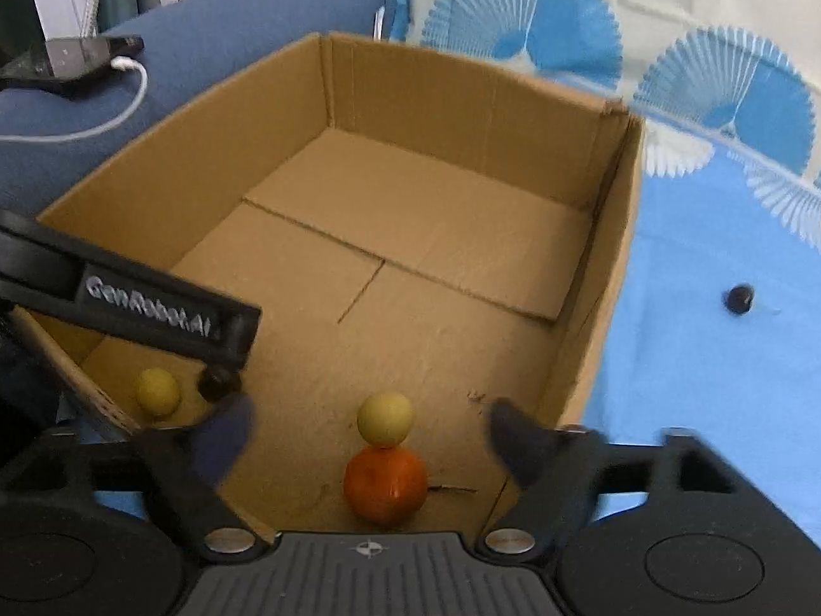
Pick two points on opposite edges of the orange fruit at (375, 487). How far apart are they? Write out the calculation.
True span ≈ 3.8 cm
Endpoints: (343, 487), (427, 487)
Apparent span = 427 − 343 = 84 px
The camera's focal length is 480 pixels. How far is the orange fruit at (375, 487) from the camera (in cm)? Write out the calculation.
Distance = focal length × true span ÷ apparent span = 480 × 3.8 ÷ 84 = 21.7 cm
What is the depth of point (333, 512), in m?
0.226
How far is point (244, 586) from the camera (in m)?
0.048
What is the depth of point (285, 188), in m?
0.393
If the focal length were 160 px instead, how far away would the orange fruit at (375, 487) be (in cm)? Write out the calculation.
Distance = focal length × true span ÷ apparent span = 160 × 3.8 ÷ 84 = 7.2 cm
